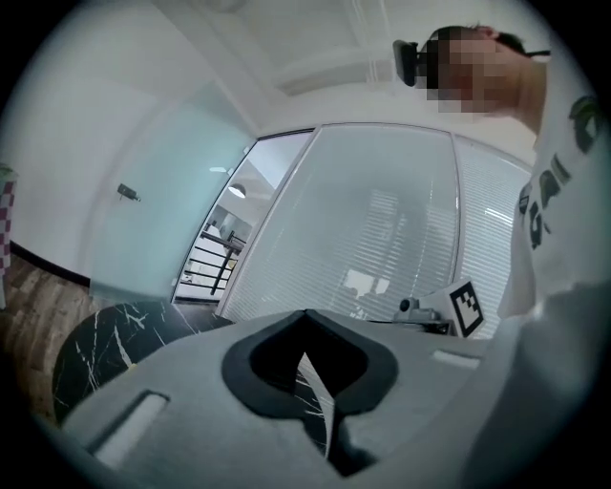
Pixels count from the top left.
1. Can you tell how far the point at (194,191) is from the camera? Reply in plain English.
3.9 ft, roughly.
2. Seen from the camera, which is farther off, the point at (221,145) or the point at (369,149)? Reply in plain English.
the point at (221,145)
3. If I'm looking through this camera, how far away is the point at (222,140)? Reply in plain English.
Roughly 4.1 ft.
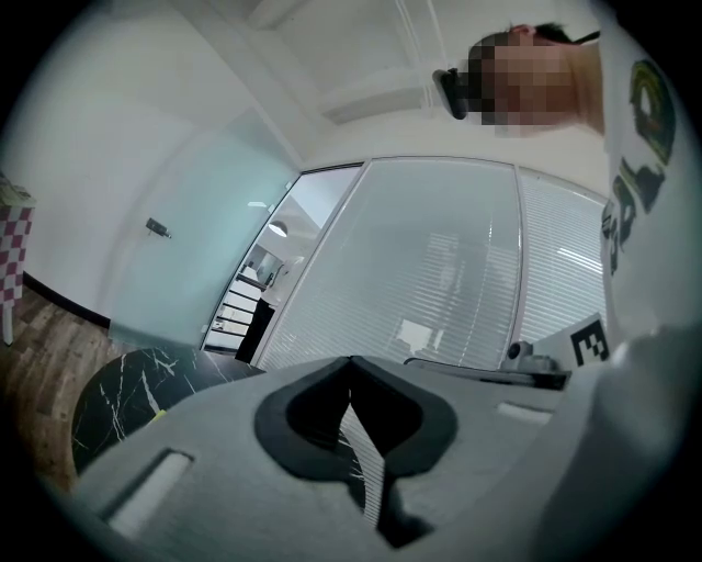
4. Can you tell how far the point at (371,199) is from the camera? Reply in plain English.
3.4 ft, roughly.
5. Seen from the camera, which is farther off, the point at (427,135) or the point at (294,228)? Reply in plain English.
the point at (294,228)
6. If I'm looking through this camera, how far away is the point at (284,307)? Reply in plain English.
Roughly 3.1 ft.
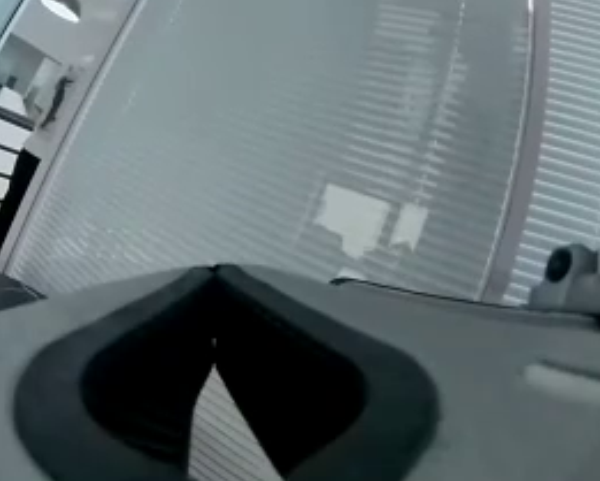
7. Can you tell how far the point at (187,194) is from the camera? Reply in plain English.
2.5 ft, roughly.
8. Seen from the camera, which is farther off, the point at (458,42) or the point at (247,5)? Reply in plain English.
the point at (247,5)
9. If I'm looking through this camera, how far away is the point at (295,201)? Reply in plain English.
Roughly 2.3 ft.
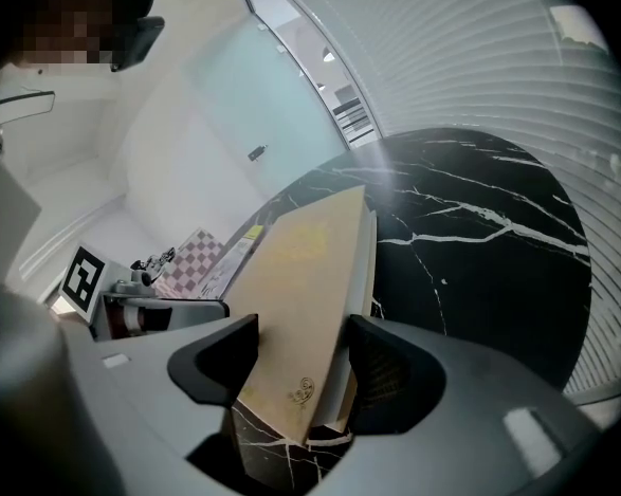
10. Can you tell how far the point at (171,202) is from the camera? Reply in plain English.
5.4 ft, roughly.
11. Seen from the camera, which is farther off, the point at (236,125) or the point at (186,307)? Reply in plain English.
the point at (236,125)
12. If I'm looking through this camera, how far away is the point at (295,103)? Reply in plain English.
Roughly 3.8 ft.
